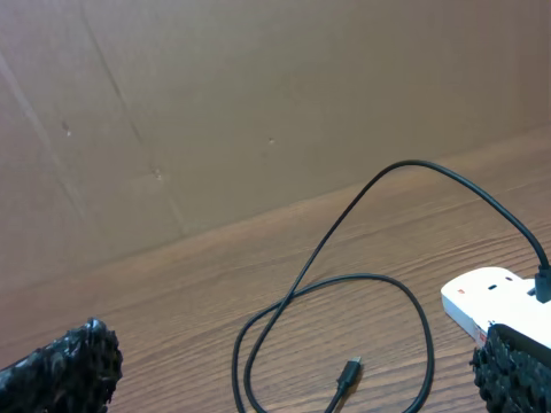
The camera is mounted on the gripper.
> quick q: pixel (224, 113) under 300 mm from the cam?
No
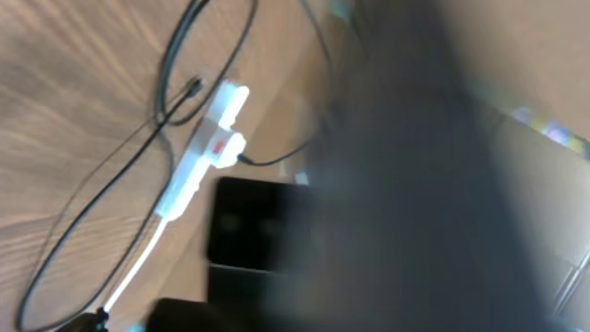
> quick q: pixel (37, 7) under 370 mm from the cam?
Yes
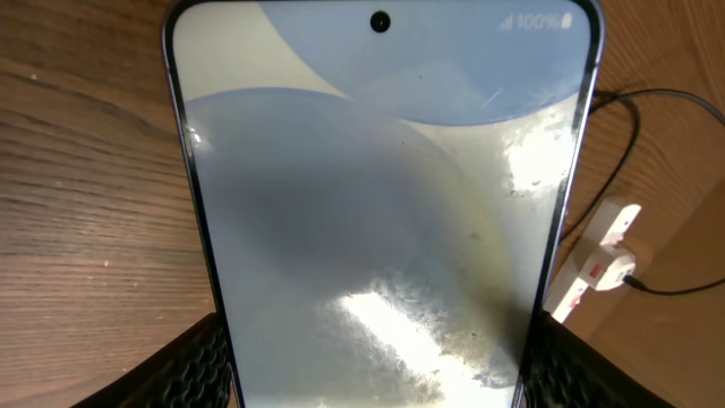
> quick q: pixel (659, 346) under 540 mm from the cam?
No
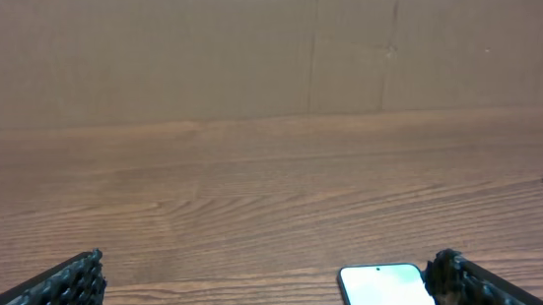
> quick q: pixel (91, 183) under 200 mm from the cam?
No
